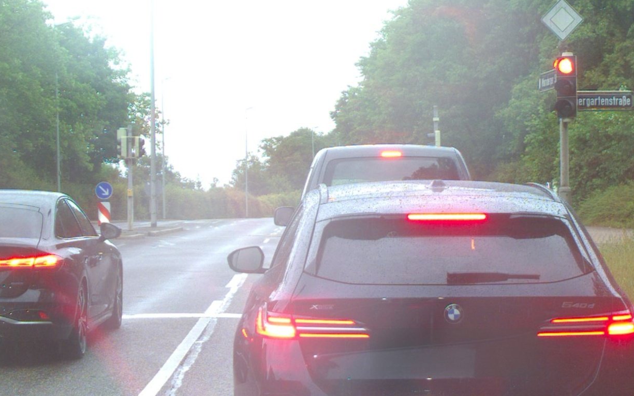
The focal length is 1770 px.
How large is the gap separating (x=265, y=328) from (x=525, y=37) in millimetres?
62454

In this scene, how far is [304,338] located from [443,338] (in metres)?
0.58

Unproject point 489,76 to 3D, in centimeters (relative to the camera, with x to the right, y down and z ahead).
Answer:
(664, -462, 6795)

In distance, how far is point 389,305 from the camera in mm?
7323

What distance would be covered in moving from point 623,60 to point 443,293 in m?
54.0

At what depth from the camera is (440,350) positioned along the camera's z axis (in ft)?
24.1

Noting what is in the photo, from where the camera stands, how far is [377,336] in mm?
7254

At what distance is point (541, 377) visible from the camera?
7253 mm

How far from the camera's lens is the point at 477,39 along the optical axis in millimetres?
69295

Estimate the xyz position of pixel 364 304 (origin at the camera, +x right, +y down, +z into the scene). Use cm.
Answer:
(20, 44, 733)

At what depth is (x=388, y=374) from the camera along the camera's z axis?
7299 mm

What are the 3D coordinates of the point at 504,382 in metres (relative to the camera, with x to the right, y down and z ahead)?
(0.77, 0.76, 7.29)

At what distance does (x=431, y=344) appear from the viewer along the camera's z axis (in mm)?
7294

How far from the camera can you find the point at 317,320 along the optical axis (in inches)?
288

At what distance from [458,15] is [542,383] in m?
62.6

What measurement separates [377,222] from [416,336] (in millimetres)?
496

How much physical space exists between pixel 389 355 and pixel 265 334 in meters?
0.52

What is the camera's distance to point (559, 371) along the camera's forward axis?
7393mm
